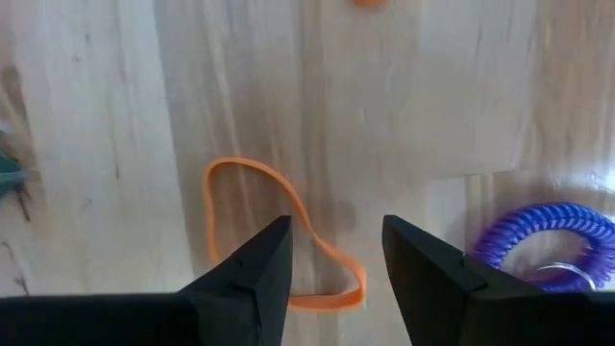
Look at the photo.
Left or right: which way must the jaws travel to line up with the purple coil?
right

